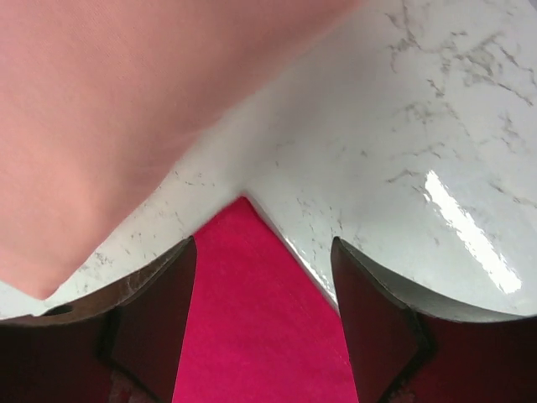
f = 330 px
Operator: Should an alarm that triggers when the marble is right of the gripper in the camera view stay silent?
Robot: No
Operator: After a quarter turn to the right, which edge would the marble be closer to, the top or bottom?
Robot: Bottom
